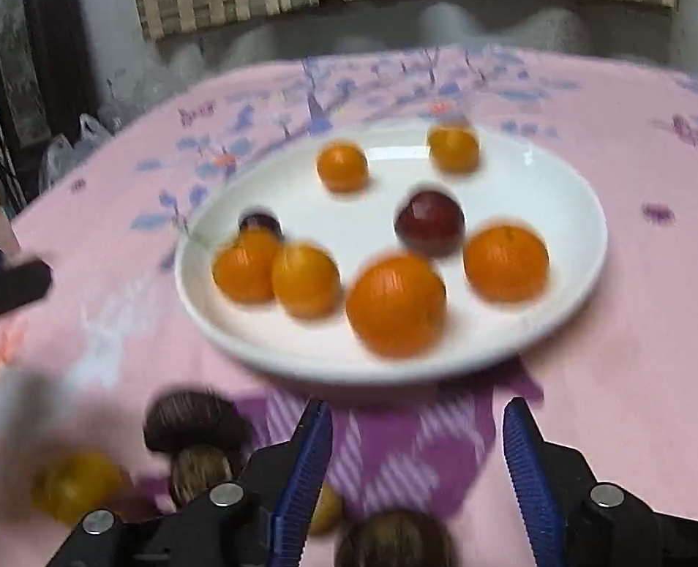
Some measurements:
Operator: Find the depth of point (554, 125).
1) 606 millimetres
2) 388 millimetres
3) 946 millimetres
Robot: 2
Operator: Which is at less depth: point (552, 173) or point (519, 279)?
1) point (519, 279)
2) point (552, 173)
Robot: 1
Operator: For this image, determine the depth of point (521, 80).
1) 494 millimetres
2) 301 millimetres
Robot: 1
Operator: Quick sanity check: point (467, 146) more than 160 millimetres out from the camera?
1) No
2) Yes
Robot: 2
